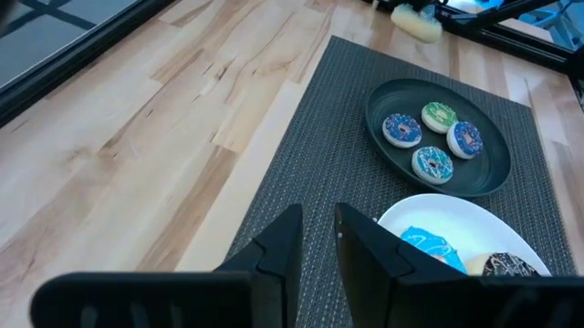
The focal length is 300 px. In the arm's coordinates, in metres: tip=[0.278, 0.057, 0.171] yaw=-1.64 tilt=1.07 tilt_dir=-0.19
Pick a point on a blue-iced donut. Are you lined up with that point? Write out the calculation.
Blue-iced donut: at (402, 131)
Spot straight below the gripper: (265, 325)
Gap right in the picture ≈ 0.154 m
Gap up in the picture ≈ 0.215 m
Picture right, in the arm's axes = (cos(yaw), sin(yaw)) = (cos(-1.64), sin(-1.64)) = (-0.069, -0.998)
Picture up, in the arm's axes = (-sin(yaw), cos(yaw)) = (0.998, -0.069)
Move = gap right × picture right + gap up × picture up = 0.154 × (-0.069, -0.998) + 0.215 × (0.998, -0.069) = (0.204, -0.169) m
Target = tip + move = (0.278, 0.057) + (0.204, -0.169) = (0.482, -0.112) m
Distance to move = √(0.204² + (-0.169)²) = 0.265 m
Lined up (within 0.02 m)? 0.265 ≥ 0.02, so no
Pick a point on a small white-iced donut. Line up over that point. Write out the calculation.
Small white-iced donut: at (432, 167)
Spot straight below the gripper: (265, 325)
Gap right in the picture ≈ 0.184 m
Gap up in the picture ≈ 0.168 m
Picture right, in the arm's axes = (cos(yaw), sin(yaw)) = (cos(-1.64), sin(-1.64)) = (-0.069, -0.998)
Picture up, in the arm's axes = (-sin(yaw), cos(yaw)) = (0.998, -0.069)
Move = gap right × picture right + gap up × picture up = 0.184 × (-0.069, -0.998) + 0.168 × (0.998, -0.069) = (0.155, -0.195) m
Target = tip + move = (0.278, 0.057) + (0.155, -0.195) = (0.433, -0.138) m
Distance to move = √(0.155² + (-0.195)²) = 0.249 m
Lined up before the move (within 0.02 m)? 0.249 ≥ 0.02, so no
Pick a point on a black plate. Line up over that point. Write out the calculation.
Black plate: at (402, 96)
Spot straight below the gripper: (265, 325)
Gap right in the picture ≈ 0.175 m
Gap up in the picture ≈ 0.294 m
Picture right, in the arm's axes = (cos(yaw), sin(yaw)) = (cos(-1.64), sin(-1.64)) = (-0.069, -0.998)
Picture up, in the arm's axes = (-sin(yaw), cos(yaw)) = (0.998, -0.069)
Move = gap right × picture right + gap up × picture up = 0.175 × (-0.069, -0.998) + 0.294 × (0.998, -0.069) = (0.281, -0.195) m
Target = tip + move = (0.278, 0.057) + (0.281, -0.195) = (0.559, -0.138) m
Distance to move = √(0.281² + (-0.195)²) = 0.342 m
Lined up before the move (within 0.02 m)? 0.342 ≥ 0.02, so no
